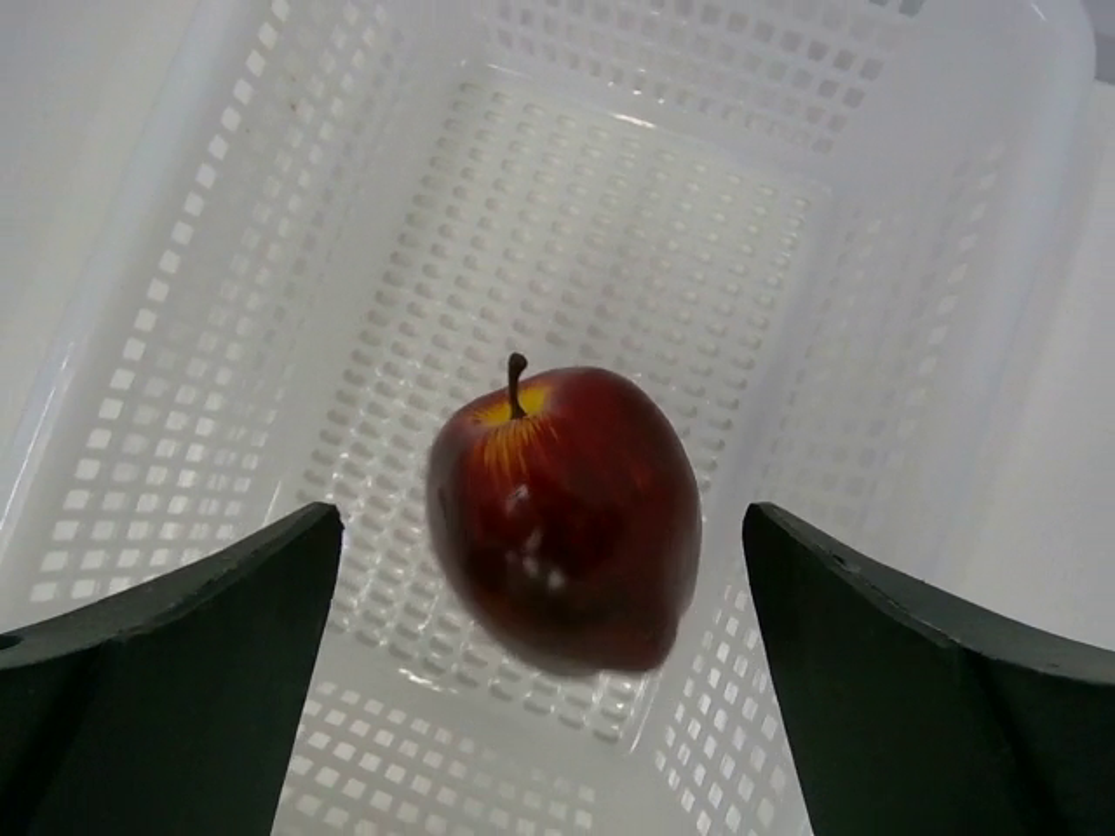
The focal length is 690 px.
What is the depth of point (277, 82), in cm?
23.3
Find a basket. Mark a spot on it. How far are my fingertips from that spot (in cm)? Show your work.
Where the fingertips would meet: pixel (540, 516), depth: about 14.9 cm
Basket: pixel (776, 209), depth: about 29.7 cm
Forward = object depth - fingertip depth = 29.7 - 14.9 = 14.8 cm
Right of the fingertips: about 9.9 cm
Down from the fingertips: about -11.4 cm
Straight-line distance = sqrt(forward^2 + right^2 + down^2) = sqrt(14.8^2 + 9.9^2 + (-11.4)^2) = 21.1 cm
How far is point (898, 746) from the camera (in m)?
0.085
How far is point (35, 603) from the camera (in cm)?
21.3
